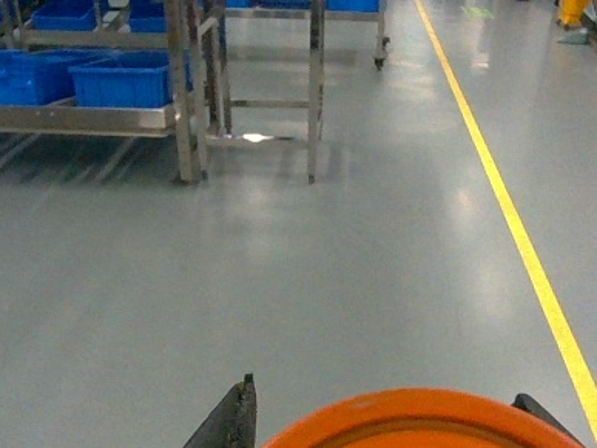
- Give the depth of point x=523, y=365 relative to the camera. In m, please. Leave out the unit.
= 1.62
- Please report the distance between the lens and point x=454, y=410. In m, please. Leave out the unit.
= 0.07
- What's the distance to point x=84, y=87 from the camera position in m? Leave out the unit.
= 2.41
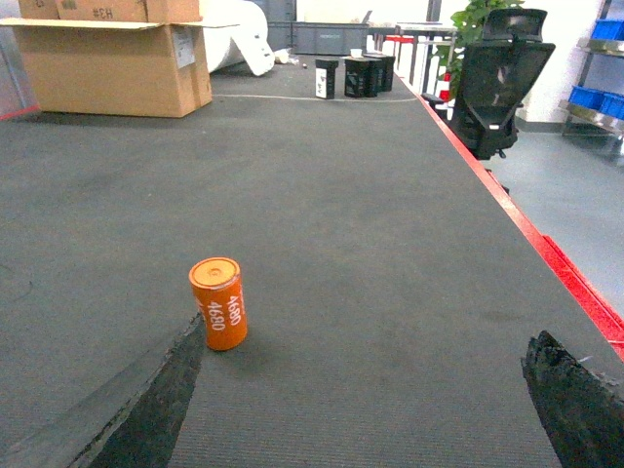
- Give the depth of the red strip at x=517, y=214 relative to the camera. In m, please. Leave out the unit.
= 0.66
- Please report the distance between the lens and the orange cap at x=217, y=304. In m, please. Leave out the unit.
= 0.35
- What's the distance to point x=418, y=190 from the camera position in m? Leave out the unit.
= 0.74
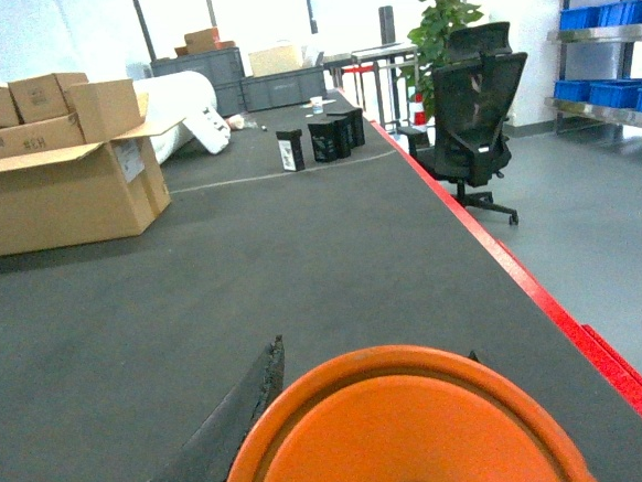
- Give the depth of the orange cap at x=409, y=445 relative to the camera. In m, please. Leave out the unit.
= 0.07
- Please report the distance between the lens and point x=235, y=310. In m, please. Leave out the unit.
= 0.75
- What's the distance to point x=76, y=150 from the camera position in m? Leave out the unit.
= 1.01
